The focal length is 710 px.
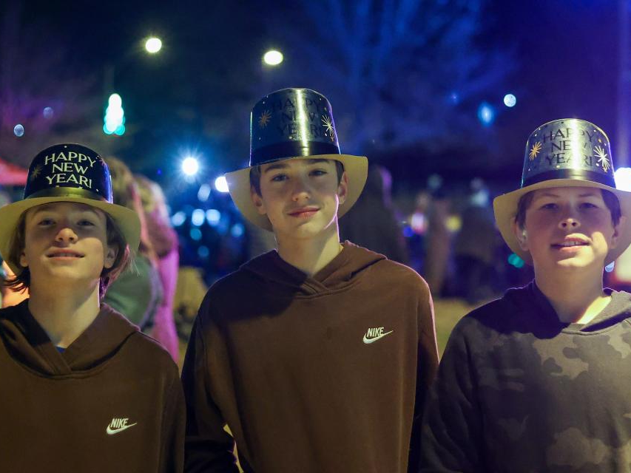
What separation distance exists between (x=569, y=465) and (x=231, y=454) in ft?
3.91

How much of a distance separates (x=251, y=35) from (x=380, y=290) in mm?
13448

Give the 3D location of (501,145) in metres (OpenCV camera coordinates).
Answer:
(8.55, -4.16, 32.83)

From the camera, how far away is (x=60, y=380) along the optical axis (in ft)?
7.56

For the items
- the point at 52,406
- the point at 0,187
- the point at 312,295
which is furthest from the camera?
the point at 0,187

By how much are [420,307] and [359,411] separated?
0.47 meters

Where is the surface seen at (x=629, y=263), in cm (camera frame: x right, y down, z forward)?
(256, 22, 585)

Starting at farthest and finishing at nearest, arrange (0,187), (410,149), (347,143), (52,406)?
(410,149), (347,143), (0,187), (52,406)

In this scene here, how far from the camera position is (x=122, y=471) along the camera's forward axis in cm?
233

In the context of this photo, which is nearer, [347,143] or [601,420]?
[601,420]

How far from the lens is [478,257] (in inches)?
485

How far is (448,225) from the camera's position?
13945mm

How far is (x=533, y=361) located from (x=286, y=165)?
1.13 m

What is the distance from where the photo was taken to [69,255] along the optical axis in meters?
2.45

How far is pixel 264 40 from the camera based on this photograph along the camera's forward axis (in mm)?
15280

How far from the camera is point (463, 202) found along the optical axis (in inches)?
1125

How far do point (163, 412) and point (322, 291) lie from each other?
0.71 metres

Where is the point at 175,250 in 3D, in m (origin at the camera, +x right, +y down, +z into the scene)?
(-0.99, 0.10, 5.06)

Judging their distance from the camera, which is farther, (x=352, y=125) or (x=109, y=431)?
(x=352, y=125)

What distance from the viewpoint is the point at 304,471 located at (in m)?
2.50

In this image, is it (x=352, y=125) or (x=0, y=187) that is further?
(x=352, y=125)

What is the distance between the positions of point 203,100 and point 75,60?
6.23 meters

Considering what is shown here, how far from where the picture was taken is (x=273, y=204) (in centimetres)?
273
